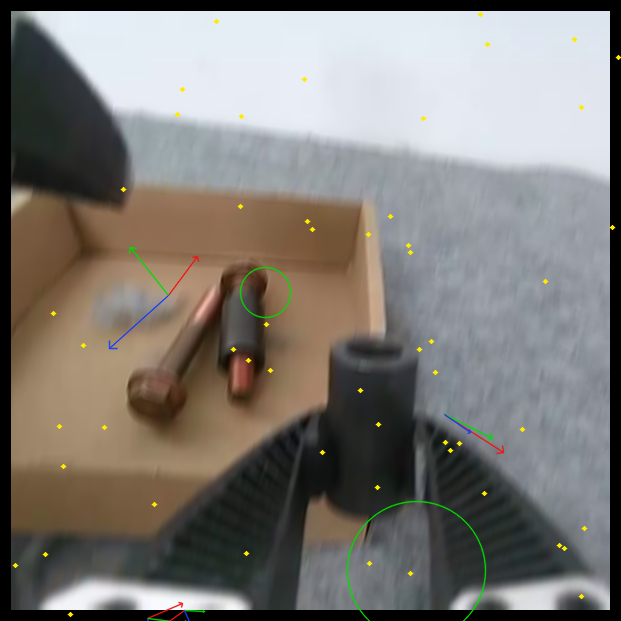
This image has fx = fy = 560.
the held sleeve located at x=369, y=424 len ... 0.039 m
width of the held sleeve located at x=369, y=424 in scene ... 0.018 m
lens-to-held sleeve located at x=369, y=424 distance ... 0.115 m
